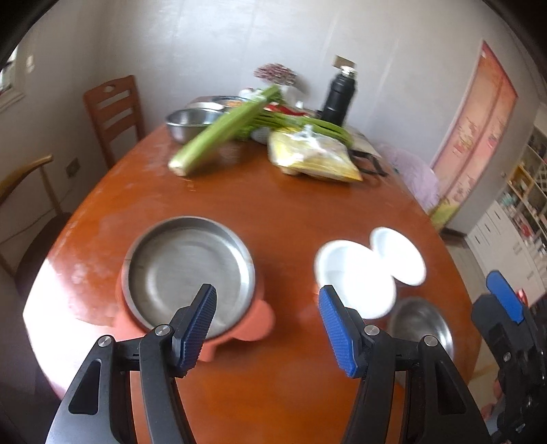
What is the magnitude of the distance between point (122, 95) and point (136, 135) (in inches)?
11.12

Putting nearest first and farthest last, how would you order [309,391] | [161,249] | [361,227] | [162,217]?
[309,391], [161,249], [162,217], [361,227]

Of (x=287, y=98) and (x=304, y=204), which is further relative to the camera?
(x=287, y=98)

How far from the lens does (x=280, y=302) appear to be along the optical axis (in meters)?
0.249

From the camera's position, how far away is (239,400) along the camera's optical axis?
0.160 metres

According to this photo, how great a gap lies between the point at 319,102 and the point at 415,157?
744 mm

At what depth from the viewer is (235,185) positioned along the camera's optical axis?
39.0 centimetres

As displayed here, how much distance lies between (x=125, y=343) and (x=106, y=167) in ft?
5.029

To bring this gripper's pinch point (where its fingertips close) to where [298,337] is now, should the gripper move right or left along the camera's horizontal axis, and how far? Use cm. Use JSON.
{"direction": "right", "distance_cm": 3.3}

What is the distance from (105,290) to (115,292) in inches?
0.63

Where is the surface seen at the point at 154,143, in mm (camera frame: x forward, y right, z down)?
(455, -299, -235)

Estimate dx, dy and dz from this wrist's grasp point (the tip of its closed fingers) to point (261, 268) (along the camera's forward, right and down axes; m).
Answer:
(0.145, -0.011, 0.011)

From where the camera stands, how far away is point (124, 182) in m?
0.337

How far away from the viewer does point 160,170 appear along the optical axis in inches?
14.95

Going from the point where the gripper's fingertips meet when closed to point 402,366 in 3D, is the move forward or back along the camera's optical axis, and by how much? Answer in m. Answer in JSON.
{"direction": "back", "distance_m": 0.071}

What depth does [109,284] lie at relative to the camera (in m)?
0.205

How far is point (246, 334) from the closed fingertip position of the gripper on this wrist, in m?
0.079

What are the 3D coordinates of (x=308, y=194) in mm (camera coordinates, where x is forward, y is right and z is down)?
(422, 80, -81)

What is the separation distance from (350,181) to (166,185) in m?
0.406

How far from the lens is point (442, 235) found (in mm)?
1967

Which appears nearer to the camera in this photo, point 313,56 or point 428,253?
point 428,253

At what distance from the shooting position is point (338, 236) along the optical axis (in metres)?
0.353

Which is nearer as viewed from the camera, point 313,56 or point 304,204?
point 304,204

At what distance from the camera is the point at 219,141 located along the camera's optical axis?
15.66 inches

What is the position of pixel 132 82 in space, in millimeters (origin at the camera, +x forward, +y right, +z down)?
(759, -768, -850)

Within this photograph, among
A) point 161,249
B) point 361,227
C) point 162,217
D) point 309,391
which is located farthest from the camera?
point 361,227
